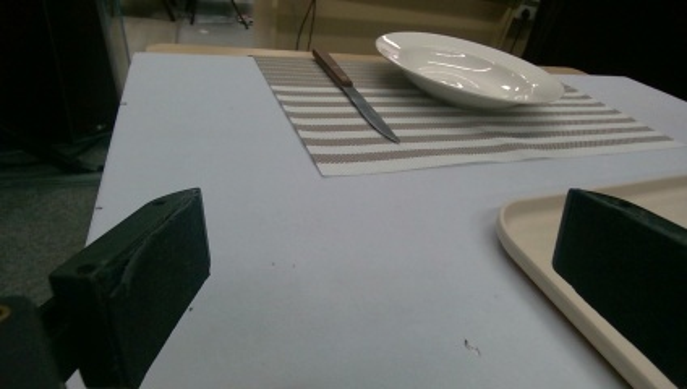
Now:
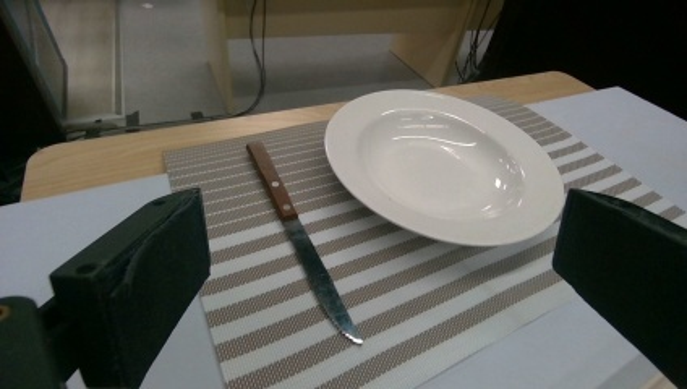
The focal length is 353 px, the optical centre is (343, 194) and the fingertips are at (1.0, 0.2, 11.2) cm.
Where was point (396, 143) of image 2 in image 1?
[430, 65]
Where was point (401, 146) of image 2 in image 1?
[432, 68]
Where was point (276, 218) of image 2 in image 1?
[335, 86]
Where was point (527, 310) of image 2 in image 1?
[531, 153]
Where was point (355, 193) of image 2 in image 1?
[400, 64]
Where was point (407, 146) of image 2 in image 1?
[437, 69]
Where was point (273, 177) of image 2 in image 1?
[333, 64]
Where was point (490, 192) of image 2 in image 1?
[500, 90]
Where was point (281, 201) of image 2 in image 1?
[340, 74]
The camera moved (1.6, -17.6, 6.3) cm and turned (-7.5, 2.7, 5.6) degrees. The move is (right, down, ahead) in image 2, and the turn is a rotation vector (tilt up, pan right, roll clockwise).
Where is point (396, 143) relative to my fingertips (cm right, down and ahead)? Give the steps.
In image 1: (430, 65)
Lens distortion: small
Corrected for the turn = (430, 65) rotated by (7.5, -2.7, -5.6) degrees = (401, 4)
Shift in y = 4 - 143 = -139 px
Pixels from centre = 4 - 194 = -190 px
Depth = (focal length * move down - pixels from centre * move ahead) / shift = (353 * (-17.6) - (-190) * 6.3) / (-139) = (-6212.8 - (-1197)) / (-139) = -5015.8 / (-139) = 36.1 cm
Right of the camera = (x - centre x) * depth / focal length = (396 - 343) * 36.1 / 353 = 5.4 cm
Down from the camera = (y - centre y) * depth / focal length = (143 - 194) * 36.1 / 353 = -5.2 cm
Offset = (right, down, depth) - fingertips = (5.4, -5.2, 36.1) - (1.0, 0.2, 11.2) = (4.4, -5.4, 24.9) cm
Is that point where the fingertips would close? no
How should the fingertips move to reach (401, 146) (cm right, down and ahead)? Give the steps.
In image 1: (432, 68)
Lens distortion: small
Corrected for the turn = (432, 68) rotated by (7.5, -2.7, -5.6) degrees = (404, 7)
Shift in y = 7 - 146 = -139 px
Pixels from centre = 7 - 194 = -187 px
Depth = (focal length * move down - pixels from centre * move ahead) / shift = (353 * (-17.6) - (-187) * 6.3) / (-139) = (-6212.8 - (-1178.1)) / (-139) = -5034.7 / (-139) = 36.2 cm
Right of the camera = (x - centre x) * depth / focal length = (401 - 343) * 36.2 / 353 = 5.9 cm
Down from the camera = (y - centre y) * depth / focal length = (146 - 194) * 36.2 / 353 = -4.9 cm
Offset = (right, down, depth) - fingertips = (5.9, -4.9, 36.2) - (1.0, 0.2, 11.2) = (4.9, -5.1, 25.0) cm
Is that point where the fingertips would close? no
